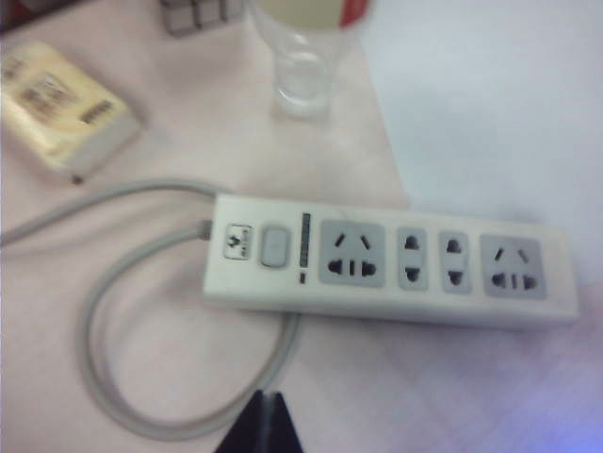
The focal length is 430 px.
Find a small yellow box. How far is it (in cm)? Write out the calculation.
Pixel: (64, 107)
Opposite edges: (28, 150), (86, 73)
Size in the image = √((86 − 28)² + (150 − 73)²) = 96 px
Physical size ≈ 5.6 cm
Depth = focal length × physical size ÷ size in the image = 430 × 5.6 ÷ 96 = 25.1 cm
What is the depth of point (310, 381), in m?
0.237
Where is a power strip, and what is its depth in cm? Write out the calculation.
Pixel: (391, 263)
Opposite edges: (209, 249), (575, 283)
Size in the image = √((575 − 209)² + (283 − 249)²) = 368 px
Physical size ≈ 19.5 cm
Depth = focal length × physical size ÷ size in the image = 430 × 19.5 ÷ 368 = 22.8 cm
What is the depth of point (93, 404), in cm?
22.4
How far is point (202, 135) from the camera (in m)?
0.280
